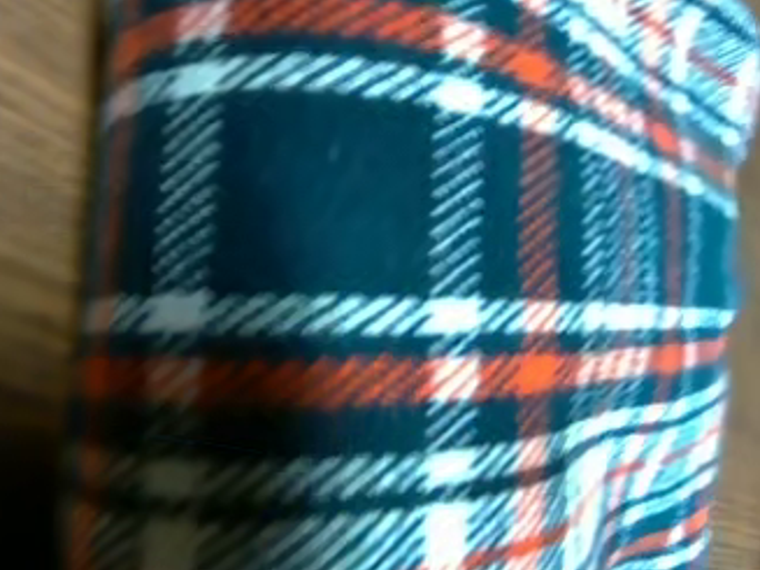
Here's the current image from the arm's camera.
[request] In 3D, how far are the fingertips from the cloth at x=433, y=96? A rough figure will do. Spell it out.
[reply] five centimetres
